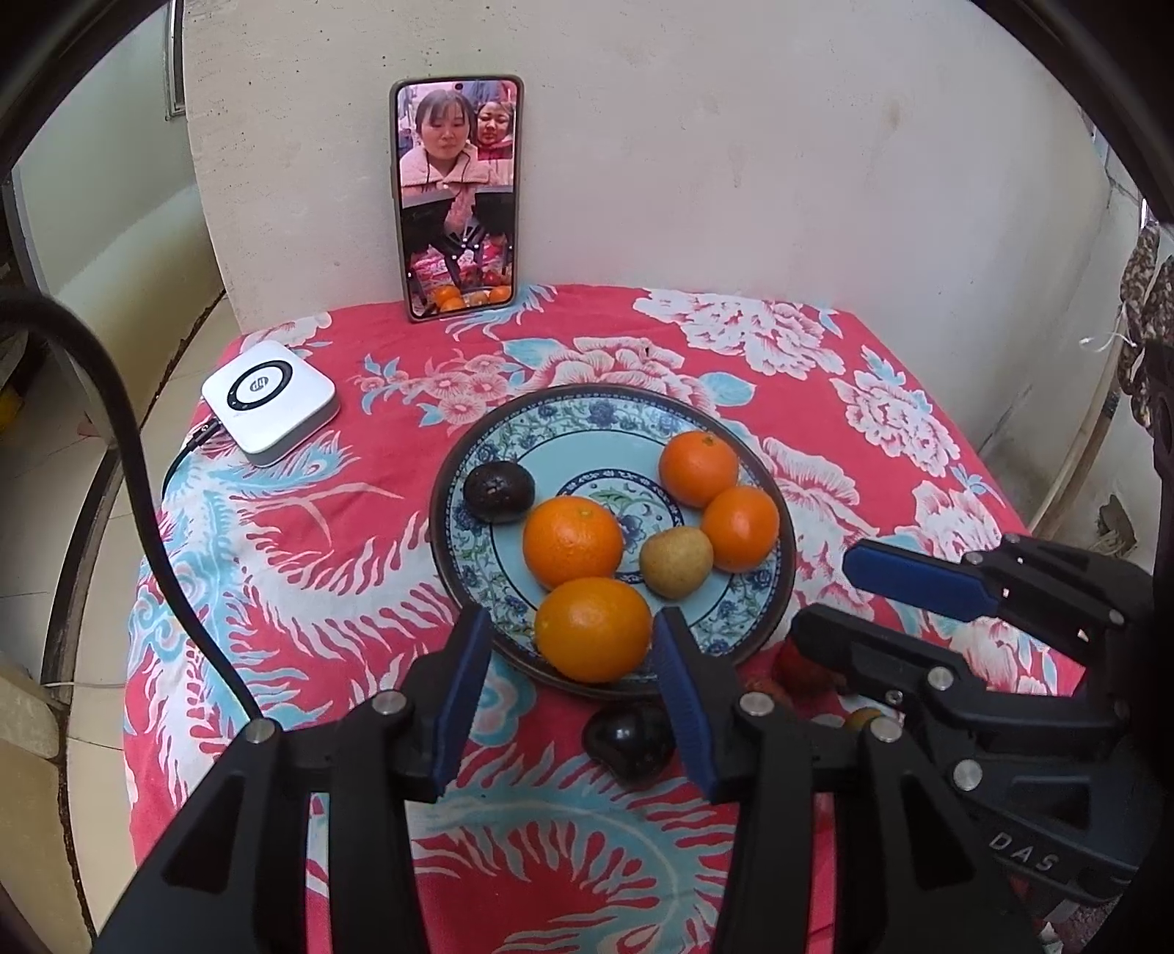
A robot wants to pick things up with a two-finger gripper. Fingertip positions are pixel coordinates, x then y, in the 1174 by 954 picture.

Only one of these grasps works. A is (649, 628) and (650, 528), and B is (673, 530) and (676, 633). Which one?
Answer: B

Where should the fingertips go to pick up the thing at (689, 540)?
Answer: [[612, 544], [718, 610]]

